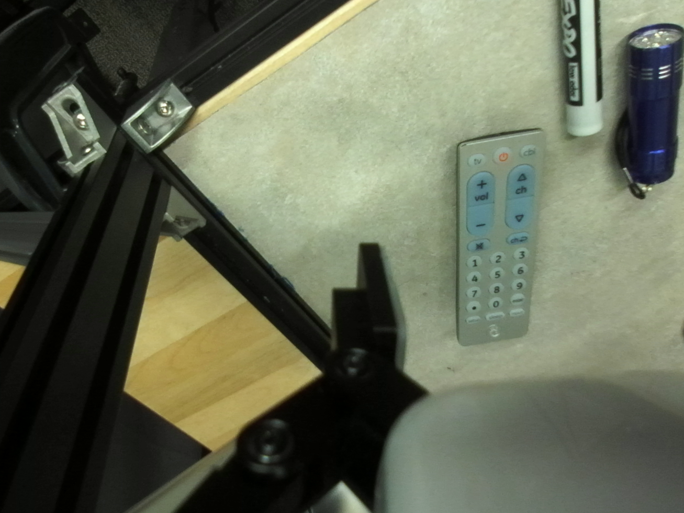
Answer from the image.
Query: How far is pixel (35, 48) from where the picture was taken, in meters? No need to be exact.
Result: approx. 0.32m
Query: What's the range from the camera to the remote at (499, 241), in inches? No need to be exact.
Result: approx. 13in
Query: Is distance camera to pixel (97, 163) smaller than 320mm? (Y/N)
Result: Y
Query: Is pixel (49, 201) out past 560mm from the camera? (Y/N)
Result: N
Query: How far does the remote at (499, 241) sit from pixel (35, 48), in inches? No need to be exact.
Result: approx. 12in
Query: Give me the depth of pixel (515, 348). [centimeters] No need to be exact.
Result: approx. 44cm
